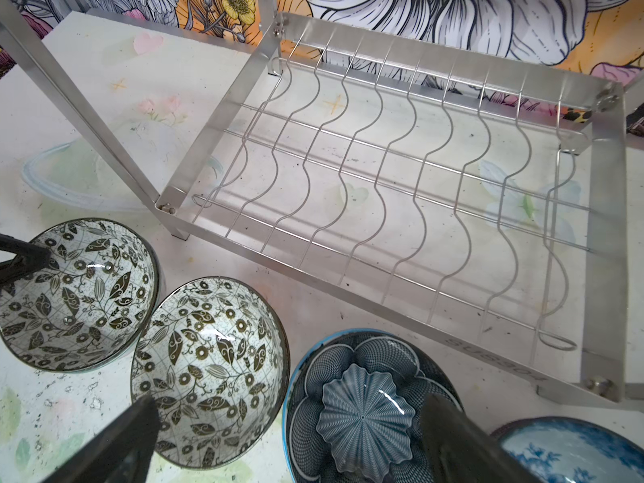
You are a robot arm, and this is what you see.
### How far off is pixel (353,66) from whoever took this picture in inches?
14.7 in

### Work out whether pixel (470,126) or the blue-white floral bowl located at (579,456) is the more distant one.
Pixel (470,126)

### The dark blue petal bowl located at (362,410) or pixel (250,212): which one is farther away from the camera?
Pixel (250,212)

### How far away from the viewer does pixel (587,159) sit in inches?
13.9 in

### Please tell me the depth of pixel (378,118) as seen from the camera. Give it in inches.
14.5 in

